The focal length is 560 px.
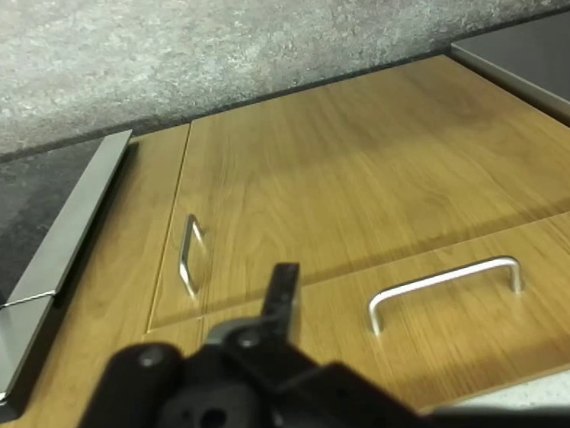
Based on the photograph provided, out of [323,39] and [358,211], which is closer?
[358,211]

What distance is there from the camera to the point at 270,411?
0.102m

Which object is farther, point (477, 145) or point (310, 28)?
point (310, 28)

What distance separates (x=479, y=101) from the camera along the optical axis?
28.68 inches

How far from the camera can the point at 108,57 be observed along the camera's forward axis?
1082mm

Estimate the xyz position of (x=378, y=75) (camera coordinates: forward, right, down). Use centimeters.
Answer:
(97.5, 16.5, -24.5)

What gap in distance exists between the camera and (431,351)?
0.355 meters

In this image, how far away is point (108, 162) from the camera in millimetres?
830

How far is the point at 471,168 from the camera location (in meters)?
0.568

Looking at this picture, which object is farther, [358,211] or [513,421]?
[358,211]

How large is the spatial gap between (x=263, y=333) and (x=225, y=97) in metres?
1.056

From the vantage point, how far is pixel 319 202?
59.1 cm

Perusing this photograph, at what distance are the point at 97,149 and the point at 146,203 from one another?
9.74 inches

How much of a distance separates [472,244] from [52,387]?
34.2cm

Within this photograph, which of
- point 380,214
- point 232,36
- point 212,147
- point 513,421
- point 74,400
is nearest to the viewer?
point 513,421

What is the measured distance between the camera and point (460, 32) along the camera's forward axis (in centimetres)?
109.7

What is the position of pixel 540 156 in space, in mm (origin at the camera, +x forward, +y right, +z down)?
(548, 260, -59)

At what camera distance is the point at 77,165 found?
0.855 m

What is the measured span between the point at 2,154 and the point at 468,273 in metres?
1.036

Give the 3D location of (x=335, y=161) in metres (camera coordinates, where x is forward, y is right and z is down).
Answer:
(0.681, 0.063, -0.065)

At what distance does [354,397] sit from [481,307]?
31.6cm

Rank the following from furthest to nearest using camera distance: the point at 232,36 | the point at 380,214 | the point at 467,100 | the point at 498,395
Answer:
the point at 232,36
the point at 467,100
the point at 380,214
the point at 498,395

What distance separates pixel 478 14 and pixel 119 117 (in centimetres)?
74.0
